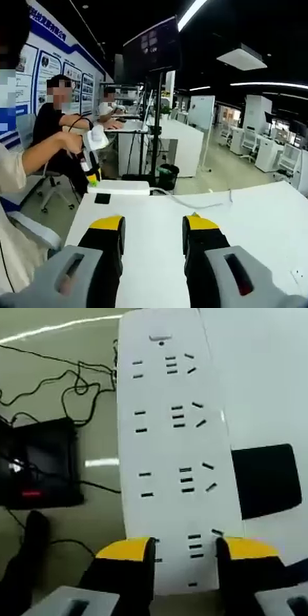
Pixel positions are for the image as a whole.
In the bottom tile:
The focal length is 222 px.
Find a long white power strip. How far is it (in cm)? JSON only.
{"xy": [173, 436], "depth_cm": 14.3}
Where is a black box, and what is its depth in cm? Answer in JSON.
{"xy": [36, 463], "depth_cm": 76.8}
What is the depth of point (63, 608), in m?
0.05
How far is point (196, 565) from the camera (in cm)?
11.8
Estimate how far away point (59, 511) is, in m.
0.79
